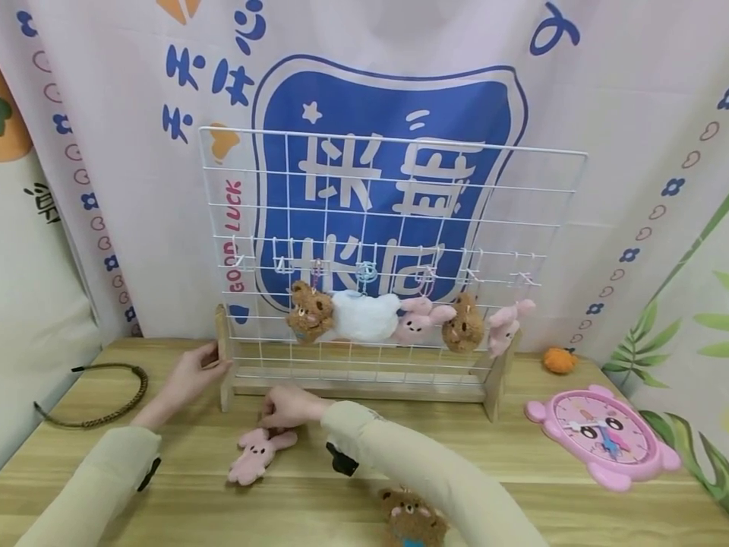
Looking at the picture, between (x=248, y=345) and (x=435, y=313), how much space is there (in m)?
0.358

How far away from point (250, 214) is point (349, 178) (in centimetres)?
16.9

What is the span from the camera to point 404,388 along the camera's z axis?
0.647 meters

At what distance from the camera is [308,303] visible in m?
0.499

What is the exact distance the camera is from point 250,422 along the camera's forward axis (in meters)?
0.586

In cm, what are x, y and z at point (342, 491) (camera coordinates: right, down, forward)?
(-3.0, 33.6, 50.3)

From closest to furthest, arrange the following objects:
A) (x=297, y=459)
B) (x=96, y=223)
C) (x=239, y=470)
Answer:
(x=239, y=470) → (x=297, y=459) → (x=96, y=223)

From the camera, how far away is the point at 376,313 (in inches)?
19.91

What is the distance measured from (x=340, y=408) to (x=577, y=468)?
1.287 ft

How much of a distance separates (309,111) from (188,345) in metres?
0.532

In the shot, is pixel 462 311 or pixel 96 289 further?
pixel 96 289

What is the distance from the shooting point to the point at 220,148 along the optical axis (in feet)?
1.672

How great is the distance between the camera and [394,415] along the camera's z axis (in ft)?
2.045

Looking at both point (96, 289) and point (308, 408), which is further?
point (96, 289)

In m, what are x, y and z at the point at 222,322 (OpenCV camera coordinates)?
(-0.212, 0.080, 0.532)

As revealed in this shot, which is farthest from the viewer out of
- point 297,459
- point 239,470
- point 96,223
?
point 96,223

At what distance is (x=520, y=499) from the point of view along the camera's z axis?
19.65 inches

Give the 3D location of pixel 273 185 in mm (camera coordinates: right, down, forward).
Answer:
(-142, -153, 565)

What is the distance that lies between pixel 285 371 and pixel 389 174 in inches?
15.91

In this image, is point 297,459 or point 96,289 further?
point 96,289

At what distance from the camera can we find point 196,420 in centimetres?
56.7

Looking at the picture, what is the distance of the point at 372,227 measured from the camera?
0.610 meters

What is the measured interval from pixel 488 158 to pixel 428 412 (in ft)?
1.543
